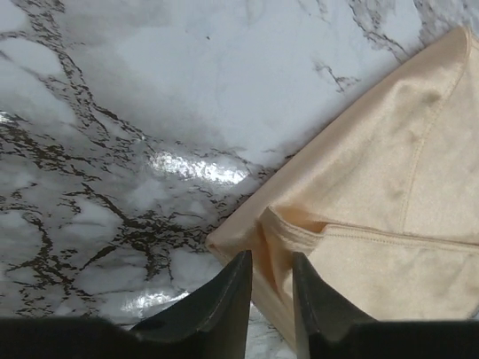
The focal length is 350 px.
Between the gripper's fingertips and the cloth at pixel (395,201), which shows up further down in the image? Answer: the gripper's fingertips
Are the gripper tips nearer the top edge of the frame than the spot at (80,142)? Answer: no
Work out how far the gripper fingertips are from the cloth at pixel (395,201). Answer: about 125 millimeters
